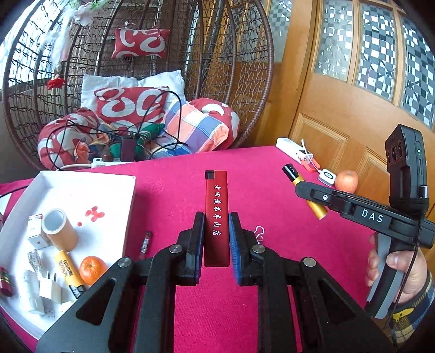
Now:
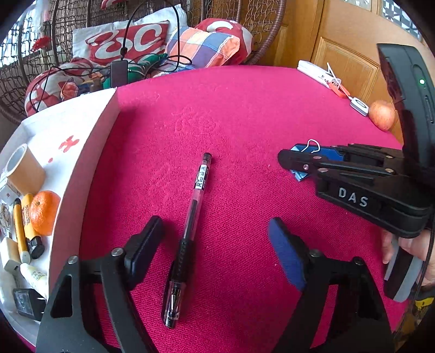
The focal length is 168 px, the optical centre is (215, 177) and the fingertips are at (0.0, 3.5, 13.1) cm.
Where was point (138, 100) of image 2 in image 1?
[147, 184]
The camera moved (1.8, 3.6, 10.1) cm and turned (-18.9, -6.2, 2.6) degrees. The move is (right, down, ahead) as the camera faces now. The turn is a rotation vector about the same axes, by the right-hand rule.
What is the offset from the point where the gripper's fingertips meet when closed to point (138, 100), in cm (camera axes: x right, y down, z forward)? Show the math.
In image 1: (147, 184)
Lens distortion: too large to triangulate
Estimated depth ~ 22.8 cm
Right of the camera ~ -12.4 cm
Down from the camera ~ -12.3 cm
From the fingertips = (right, down, depth) - fingertips = (-12.4, -12.3, 22.8) - (0.0, 3.5, 13.1) = (-12.4, -15.8, 9.7) cm
Would the fingertips close on that exact spot? no
